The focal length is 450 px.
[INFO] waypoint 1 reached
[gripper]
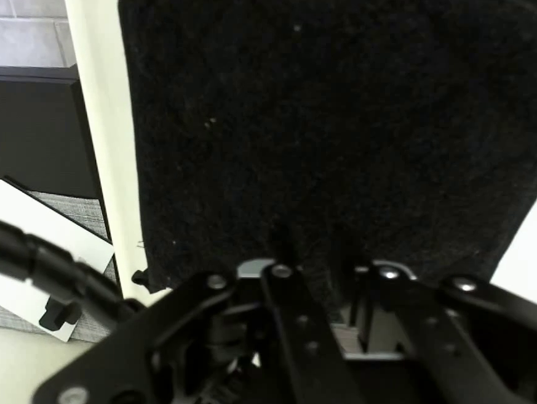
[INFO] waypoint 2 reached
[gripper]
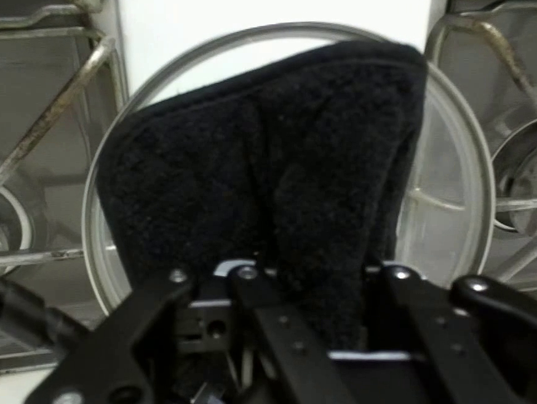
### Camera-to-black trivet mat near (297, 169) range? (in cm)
15.6 cm.

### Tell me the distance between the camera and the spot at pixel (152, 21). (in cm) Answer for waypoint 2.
22.6 cm.

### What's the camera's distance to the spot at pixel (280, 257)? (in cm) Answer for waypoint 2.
16.3 cm.

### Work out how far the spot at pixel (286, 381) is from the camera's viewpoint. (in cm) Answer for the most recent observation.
8.0 cm.

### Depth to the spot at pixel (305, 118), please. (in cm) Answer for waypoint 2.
15.1 cm.

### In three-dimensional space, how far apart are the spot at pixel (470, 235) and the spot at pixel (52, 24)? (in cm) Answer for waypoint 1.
134.2 cm.

